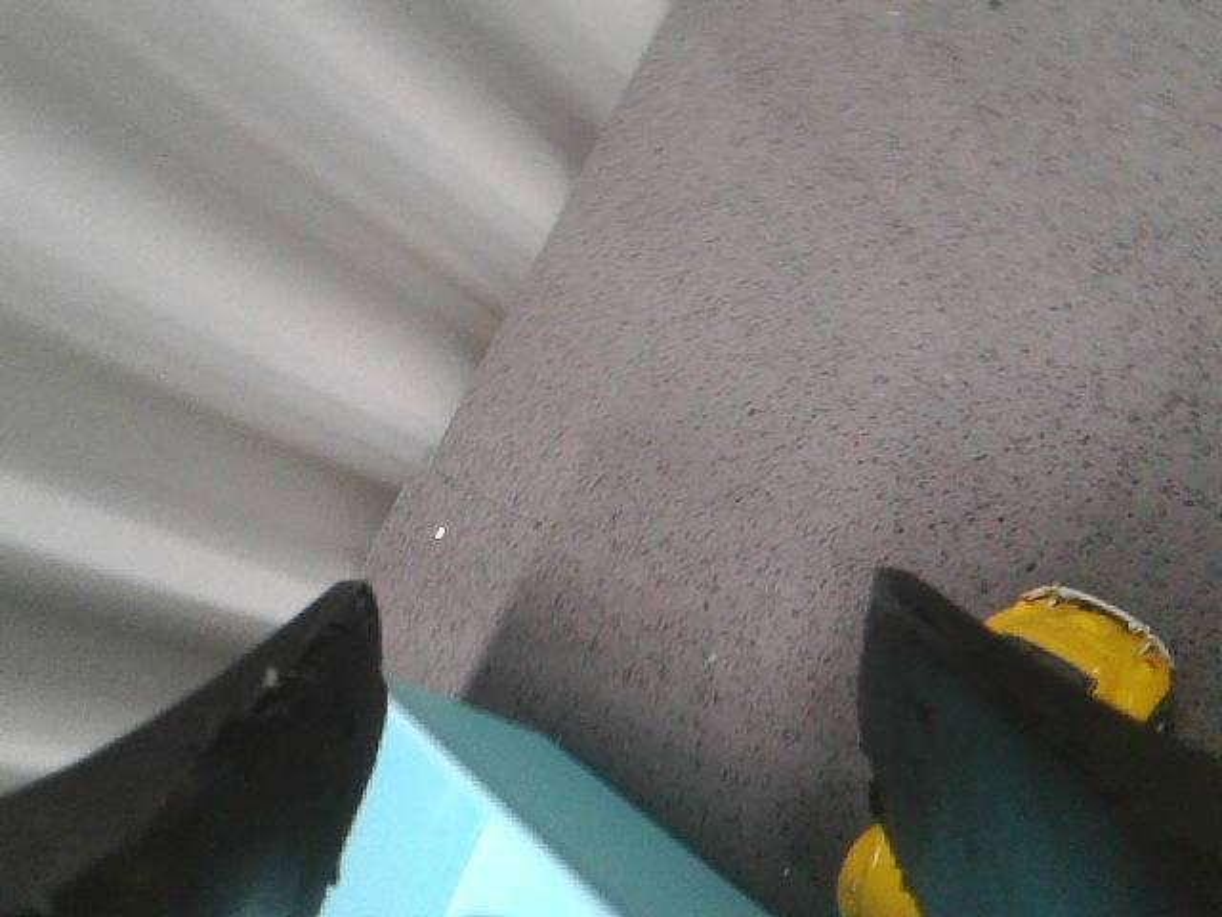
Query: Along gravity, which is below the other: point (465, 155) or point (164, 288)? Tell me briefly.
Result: Point (465, 155) is lower.
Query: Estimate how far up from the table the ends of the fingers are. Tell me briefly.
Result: The tips are 0.188 metres up.
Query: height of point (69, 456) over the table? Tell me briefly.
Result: It's 0.149 metres up.
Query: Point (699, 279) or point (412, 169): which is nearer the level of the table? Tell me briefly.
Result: Point (699, 279) is lower.
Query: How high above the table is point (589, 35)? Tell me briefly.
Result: It's 0.026 metres up.
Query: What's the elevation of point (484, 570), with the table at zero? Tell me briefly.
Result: Its height is 0.000 metres.
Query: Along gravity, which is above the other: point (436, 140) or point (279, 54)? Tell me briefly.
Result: It's point (279, 54).
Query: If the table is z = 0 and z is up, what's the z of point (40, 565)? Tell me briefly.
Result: It's 0.129 metres up.
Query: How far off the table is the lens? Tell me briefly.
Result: The camera is at 0.278 metres.
